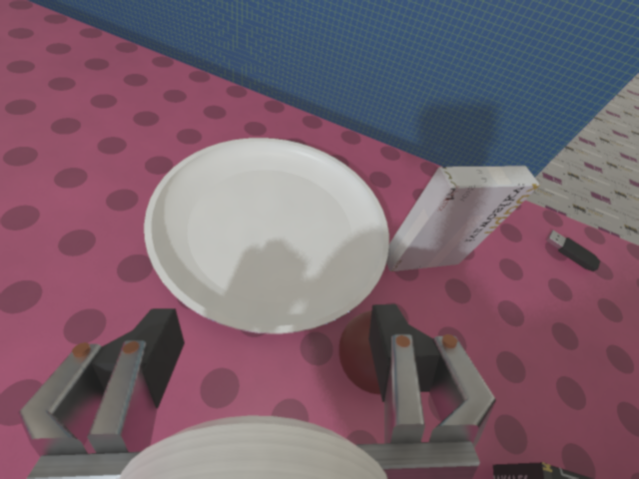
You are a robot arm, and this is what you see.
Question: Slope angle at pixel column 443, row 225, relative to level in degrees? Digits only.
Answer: 90

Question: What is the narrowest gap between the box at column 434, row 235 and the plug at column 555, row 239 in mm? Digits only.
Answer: 94

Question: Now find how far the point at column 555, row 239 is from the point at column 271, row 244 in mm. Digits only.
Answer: 236

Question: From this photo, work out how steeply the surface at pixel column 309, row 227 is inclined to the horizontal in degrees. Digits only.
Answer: 0

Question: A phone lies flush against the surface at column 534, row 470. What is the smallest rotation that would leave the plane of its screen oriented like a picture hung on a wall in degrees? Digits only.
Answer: 0

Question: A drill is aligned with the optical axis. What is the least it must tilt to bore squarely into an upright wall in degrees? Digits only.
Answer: 53

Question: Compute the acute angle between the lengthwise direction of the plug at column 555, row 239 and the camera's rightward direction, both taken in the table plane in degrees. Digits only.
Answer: 40

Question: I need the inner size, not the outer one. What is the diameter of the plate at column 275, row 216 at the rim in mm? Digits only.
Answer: 152

